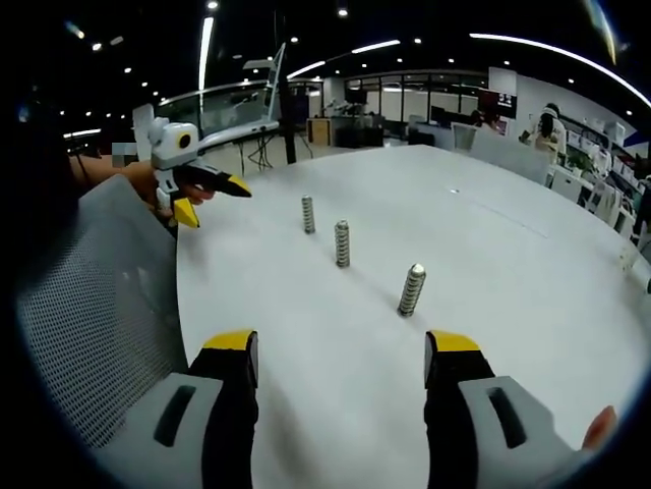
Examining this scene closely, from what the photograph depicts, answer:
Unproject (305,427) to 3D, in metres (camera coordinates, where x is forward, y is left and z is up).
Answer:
(0.111, 0.020, -0.132)

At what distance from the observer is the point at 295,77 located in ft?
16.215

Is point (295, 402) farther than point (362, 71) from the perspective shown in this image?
No

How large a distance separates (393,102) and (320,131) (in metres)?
2.187

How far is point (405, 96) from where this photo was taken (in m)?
4.565

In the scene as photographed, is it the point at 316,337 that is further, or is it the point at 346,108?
the point at 346,108

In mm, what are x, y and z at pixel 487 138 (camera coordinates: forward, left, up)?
(847, -834, 560)

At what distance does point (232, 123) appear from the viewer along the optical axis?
4619 mm

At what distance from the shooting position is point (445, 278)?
0.758ft

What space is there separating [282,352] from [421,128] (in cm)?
470.3

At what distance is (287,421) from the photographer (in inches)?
4.52

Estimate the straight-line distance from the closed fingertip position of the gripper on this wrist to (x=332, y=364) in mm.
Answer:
50

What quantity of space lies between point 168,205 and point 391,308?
0.306 meters

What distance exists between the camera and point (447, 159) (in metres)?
0.791

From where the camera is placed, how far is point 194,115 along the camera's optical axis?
13.731 ft

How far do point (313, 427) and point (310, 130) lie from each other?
5.798m

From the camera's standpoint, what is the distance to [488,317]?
175mm

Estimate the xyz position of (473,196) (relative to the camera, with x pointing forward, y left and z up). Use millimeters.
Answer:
(450, -350, 114)

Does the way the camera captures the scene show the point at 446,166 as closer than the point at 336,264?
No

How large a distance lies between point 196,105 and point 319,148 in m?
3.707

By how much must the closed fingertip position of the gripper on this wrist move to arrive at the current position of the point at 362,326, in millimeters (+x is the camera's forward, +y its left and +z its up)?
(63, -23, -16)

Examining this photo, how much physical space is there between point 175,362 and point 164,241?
0.223m

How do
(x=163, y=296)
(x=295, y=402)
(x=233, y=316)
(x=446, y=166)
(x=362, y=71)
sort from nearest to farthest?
(x=295, y=402)
(x=233, y=316)
(x=163, y=296)
(x=446, y=166)
(x=362, y=71)

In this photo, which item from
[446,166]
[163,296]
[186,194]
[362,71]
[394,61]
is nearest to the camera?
[163,296]

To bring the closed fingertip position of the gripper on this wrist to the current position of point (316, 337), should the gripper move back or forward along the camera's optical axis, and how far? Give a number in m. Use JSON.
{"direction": "forward", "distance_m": 0.055}

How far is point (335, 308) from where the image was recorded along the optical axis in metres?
0.208

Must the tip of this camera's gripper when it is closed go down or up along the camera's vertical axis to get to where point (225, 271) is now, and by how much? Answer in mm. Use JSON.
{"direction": "up", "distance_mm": 22}
